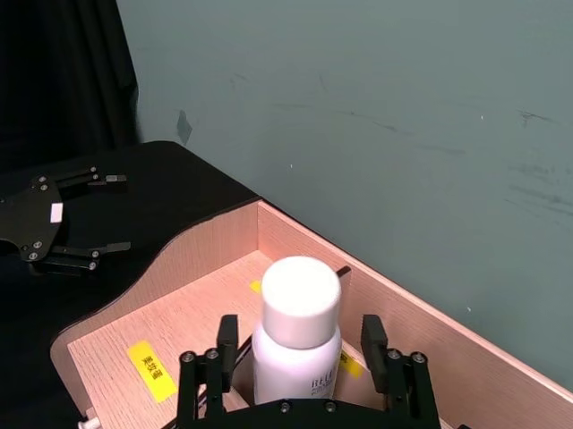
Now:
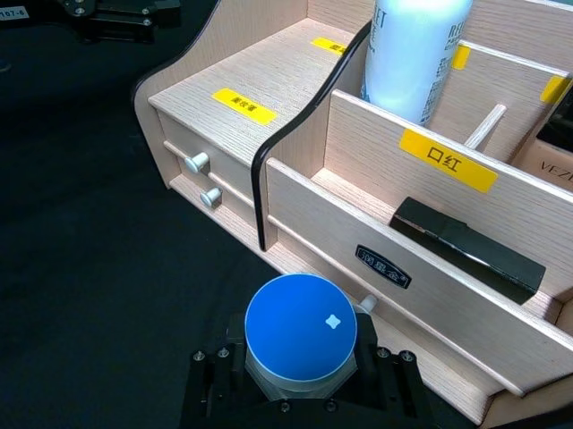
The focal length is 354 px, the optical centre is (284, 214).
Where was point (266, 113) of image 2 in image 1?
[168, 384]
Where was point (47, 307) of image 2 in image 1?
out of view
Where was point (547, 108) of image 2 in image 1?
out of view
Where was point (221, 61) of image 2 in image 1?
[156, 300]
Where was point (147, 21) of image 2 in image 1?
[93, 265]
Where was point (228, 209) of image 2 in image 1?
out of view
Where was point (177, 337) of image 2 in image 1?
out of view
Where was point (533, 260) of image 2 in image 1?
out of view
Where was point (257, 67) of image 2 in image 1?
[186, 314]
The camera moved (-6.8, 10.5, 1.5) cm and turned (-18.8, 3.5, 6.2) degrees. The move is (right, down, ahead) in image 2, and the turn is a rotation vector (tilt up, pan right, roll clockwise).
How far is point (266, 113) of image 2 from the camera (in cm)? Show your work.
Match in image 1: (168, 384)
Lens distortion: small
Corrected for the turn = (168, 384) rotated by (18.8, -3.5, -6.2) degrees = (168, 270)
Parallax in y = 270 - 113 = 157 px
Pixels from centre = 270 - 214 = 56 px
Depth = (focal length * move down - pixels from centre * move ahead) / parallax = (354 * 10.5 - 56 * 1.5) / 157 = (3717 - 84) / 157 = 3633 / 157 = 23.1 cm
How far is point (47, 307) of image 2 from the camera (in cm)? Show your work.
Match in image 1: out of view, so can't triangulate
Depth by eye ≈ 23.0 cm
